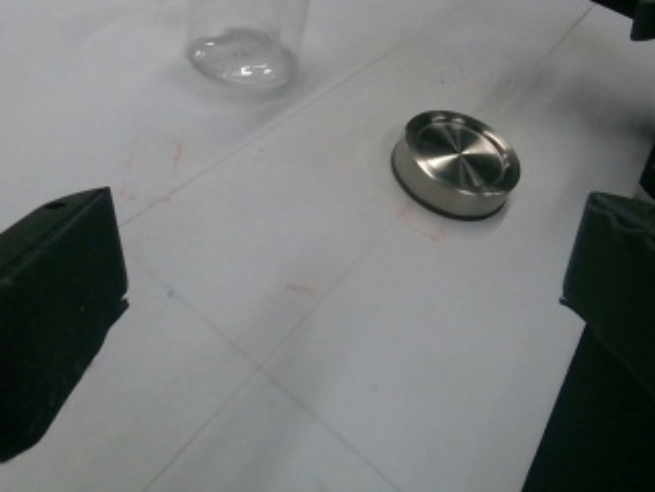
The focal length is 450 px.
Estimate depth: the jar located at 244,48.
approximately 27.3 cm
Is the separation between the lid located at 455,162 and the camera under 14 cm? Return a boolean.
false
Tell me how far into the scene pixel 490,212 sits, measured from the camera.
approximately 25.2 cm
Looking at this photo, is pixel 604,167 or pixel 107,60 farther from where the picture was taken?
pixel 604,167
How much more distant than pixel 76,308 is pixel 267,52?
approximately 21.0 cm
